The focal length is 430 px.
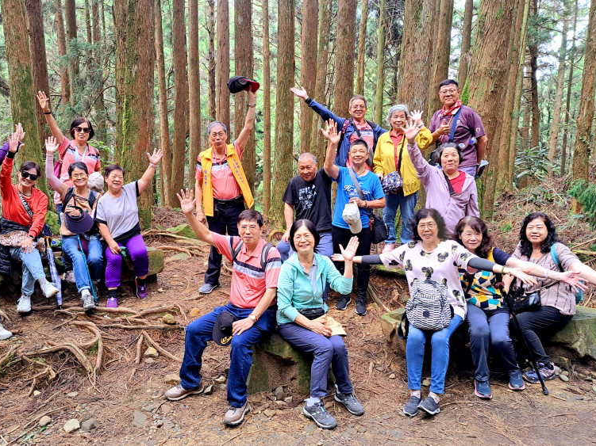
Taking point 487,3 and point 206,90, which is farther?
point 206,90

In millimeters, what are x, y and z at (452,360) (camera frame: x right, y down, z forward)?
(1493, 1339, 4319)

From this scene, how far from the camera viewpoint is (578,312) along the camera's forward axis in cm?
450

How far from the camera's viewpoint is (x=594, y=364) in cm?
434

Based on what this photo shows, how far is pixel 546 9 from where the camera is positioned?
21807 millimetres

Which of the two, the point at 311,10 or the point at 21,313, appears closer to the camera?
the point at 21,313

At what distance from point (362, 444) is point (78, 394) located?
2.52m

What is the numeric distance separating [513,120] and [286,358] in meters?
14.9

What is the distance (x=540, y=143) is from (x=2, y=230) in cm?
2275

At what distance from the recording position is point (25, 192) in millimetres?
5021

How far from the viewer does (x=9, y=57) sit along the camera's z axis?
274 inches

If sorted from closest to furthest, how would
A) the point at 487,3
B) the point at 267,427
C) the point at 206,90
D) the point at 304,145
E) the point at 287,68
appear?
the point at 267,427
the point at 487,3
the point at 287,68
the point at 304,145
the point at 206,90

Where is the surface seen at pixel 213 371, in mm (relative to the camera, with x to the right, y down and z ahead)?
(-837, 1466, 4155)

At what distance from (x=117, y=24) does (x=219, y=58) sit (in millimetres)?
6879

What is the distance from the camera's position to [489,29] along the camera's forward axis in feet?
19.9

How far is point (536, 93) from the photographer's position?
19.2 metres

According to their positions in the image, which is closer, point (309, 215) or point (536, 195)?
point (309, 215)

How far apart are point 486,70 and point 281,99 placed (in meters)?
3.72

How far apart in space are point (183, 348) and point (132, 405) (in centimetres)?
108

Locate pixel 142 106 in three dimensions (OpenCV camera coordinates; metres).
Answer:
(-2.75, -2.06, 7.30)

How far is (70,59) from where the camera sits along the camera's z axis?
1109cm

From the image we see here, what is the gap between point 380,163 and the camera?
537cm

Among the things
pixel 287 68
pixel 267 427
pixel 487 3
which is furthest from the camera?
pixel 287 68
